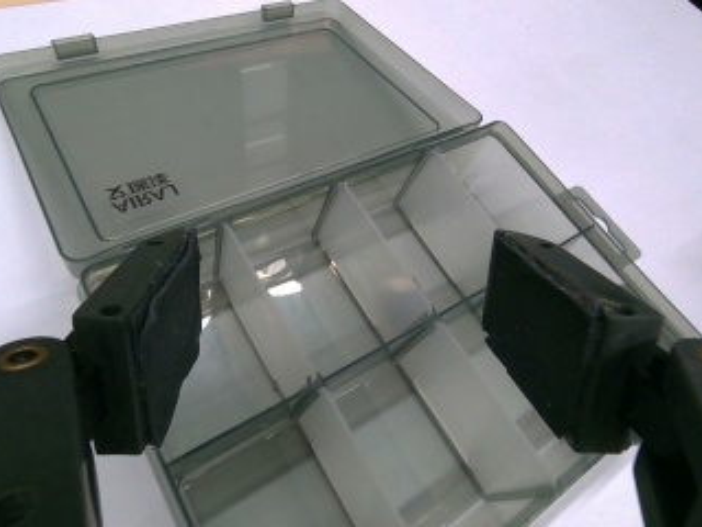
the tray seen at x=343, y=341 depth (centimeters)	19.6
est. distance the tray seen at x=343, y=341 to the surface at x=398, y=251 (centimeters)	5.5
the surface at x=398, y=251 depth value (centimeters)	22.8
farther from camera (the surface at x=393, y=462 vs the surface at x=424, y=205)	surface at x=424, y=205
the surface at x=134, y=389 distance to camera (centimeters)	6.8
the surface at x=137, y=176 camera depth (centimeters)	20.7
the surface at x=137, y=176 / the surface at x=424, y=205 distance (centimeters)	13.1
